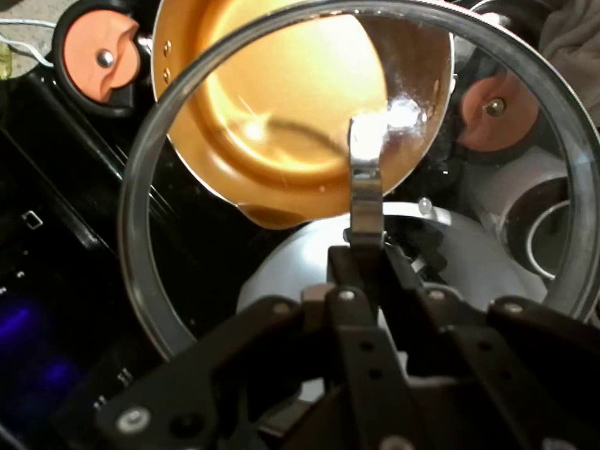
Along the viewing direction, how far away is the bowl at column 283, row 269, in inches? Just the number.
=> 15.8
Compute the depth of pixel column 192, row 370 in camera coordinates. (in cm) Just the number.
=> 9.5
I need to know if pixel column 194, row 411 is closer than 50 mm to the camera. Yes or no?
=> No.
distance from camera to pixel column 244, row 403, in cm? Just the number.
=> 10.9
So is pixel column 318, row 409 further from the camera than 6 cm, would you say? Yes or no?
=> Yes.
